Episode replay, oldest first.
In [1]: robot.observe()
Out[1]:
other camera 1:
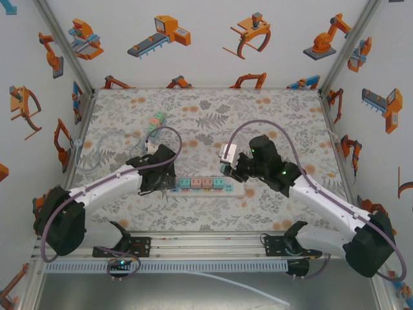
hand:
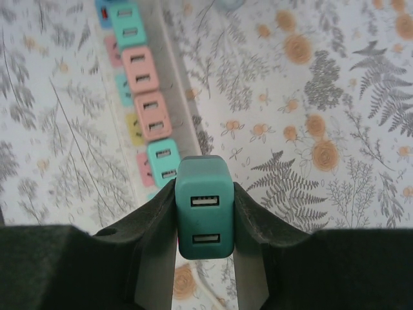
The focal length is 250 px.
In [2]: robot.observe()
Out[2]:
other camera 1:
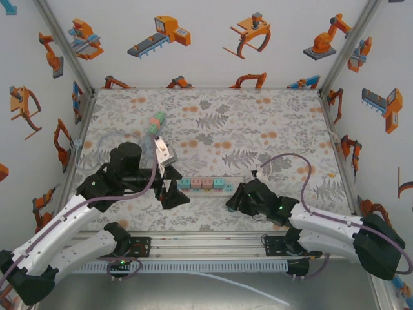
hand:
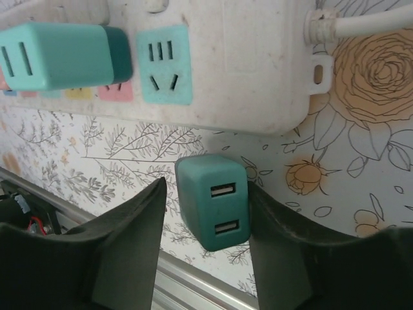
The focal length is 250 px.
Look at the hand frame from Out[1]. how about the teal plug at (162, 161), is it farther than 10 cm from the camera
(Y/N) Y
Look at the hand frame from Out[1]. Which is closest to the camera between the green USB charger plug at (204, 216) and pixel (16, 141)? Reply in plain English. The green USB charger plug at (204, 216) is closer.
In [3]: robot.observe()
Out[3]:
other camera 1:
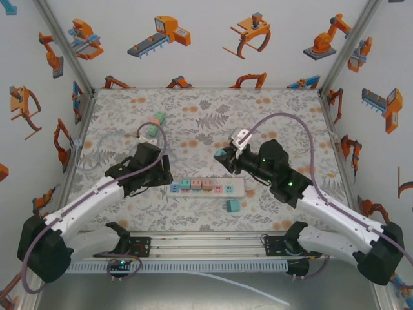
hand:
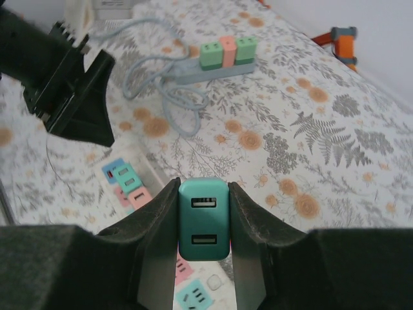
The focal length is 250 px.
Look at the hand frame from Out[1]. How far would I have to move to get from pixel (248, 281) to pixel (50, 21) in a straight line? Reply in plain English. Best guess: 33.0 cm.
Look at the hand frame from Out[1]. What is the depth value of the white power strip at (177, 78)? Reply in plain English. Approximately 27.1 cm.
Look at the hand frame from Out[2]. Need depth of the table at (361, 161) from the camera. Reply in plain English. 11.0 cm, roughly.
